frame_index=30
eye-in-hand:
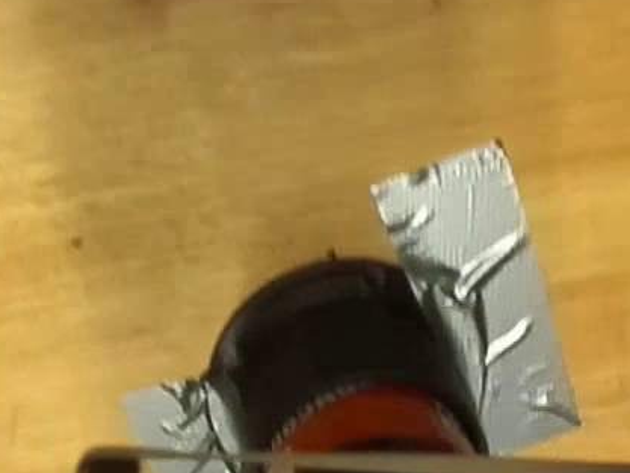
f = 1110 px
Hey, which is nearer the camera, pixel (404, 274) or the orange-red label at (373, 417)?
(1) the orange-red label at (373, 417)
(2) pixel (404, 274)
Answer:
(1)
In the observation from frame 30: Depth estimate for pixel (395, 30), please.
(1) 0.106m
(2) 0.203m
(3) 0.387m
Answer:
(3)
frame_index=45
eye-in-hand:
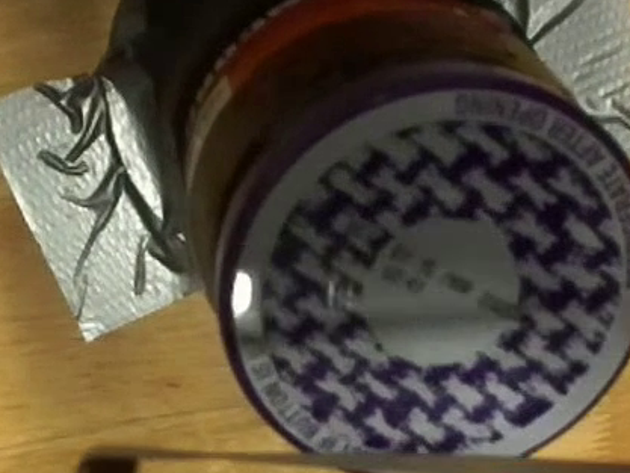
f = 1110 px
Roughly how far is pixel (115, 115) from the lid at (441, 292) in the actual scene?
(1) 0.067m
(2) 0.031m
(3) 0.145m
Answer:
(3)
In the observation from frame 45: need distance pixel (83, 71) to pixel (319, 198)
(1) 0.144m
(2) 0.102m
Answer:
(1)
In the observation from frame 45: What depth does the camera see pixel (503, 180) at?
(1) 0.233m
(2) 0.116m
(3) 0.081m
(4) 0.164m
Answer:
(4)
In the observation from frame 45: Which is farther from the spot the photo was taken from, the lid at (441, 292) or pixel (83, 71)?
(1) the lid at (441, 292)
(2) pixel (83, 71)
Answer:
(2)
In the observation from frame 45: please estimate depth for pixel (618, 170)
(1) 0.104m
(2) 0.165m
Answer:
(2)
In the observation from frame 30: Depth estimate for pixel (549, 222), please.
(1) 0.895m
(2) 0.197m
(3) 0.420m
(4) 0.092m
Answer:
(3)
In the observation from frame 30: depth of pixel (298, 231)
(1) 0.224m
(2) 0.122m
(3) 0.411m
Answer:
(3)
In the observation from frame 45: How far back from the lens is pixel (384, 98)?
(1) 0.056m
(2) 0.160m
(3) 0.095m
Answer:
(2)
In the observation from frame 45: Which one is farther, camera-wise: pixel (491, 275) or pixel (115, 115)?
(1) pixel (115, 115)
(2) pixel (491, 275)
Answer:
(1)
